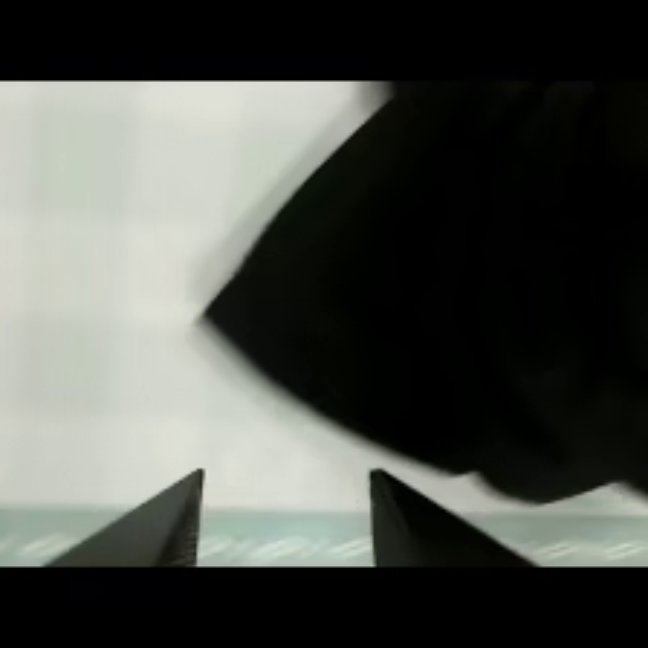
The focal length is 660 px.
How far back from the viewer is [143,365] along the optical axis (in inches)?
11.75

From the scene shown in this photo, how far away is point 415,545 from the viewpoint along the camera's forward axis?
0.498ft

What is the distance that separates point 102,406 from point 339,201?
0.141 metres

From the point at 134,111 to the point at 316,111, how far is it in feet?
0.251

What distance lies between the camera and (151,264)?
28.9 centimetres

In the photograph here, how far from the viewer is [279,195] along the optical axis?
28.9cm

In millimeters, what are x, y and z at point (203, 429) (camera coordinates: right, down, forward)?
(-36, 32, 309)

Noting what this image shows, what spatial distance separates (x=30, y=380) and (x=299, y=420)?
0.123 meters

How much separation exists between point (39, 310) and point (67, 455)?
0.220 feet

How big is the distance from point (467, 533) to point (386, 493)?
3.1 cm

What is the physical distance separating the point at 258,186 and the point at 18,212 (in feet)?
0.333

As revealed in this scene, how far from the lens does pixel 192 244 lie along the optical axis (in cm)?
29.0

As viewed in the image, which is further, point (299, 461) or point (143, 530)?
point (299, 461)

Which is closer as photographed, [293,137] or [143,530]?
[143,530]

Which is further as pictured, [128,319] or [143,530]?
[128,319]

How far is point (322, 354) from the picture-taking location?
1.006ft

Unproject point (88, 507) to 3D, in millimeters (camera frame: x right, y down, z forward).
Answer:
(-90, 69, 309)

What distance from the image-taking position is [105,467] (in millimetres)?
306

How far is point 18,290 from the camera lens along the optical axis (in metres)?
0.285

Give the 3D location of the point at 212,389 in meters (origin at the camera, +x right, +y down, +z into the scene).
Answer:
(-0.032, 0.013, 0.305)

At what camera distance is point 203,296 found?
29.5 centimetres
